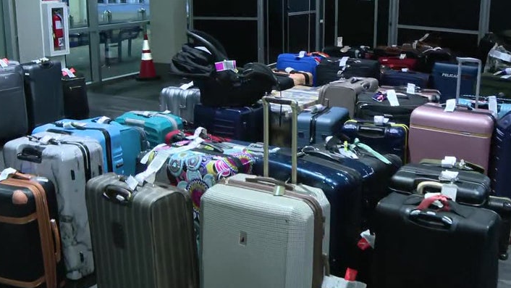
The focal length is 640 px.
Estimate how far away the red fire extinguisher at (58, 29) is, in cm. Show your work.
Edges: (57, 13), (59, 50)
Physical size ≈ 40.5 cm
Size in the image = √((59 - 57)² + (50 - 13)²) = 37 px
Distance from the camera = focal length · physical size / size in the image = 640 · 40.5 / 37 = 700.5 cm
